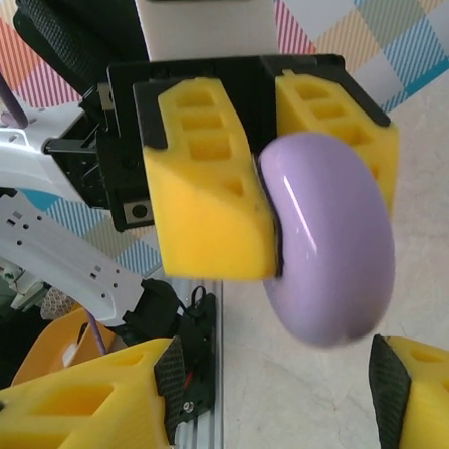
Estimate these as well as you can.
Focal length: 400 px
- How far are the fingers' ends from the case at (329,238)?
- 38 mm
